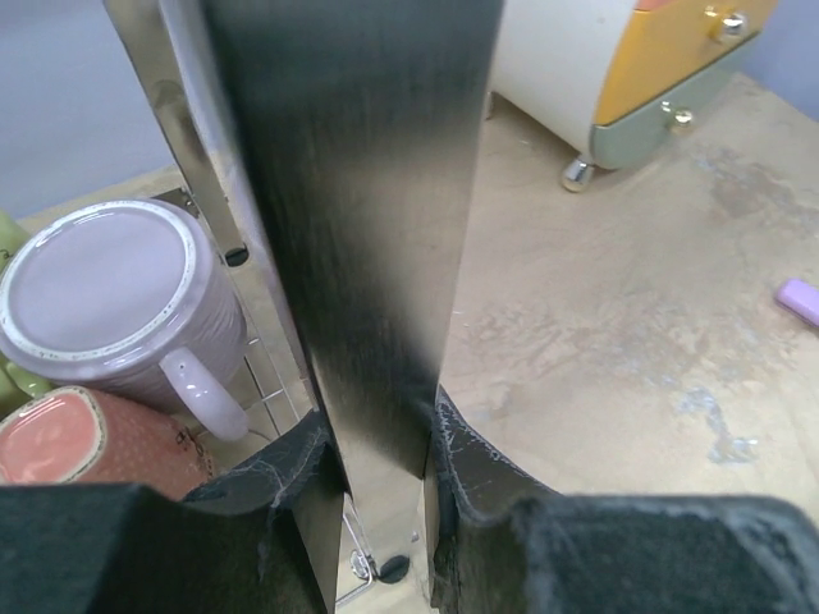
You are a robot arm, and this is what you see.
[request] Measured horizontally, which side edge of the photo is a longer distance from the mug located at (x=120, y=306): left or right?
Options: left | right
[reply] right
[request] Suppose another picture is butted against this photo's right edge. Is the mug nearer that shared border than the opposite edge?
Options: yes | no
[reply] no
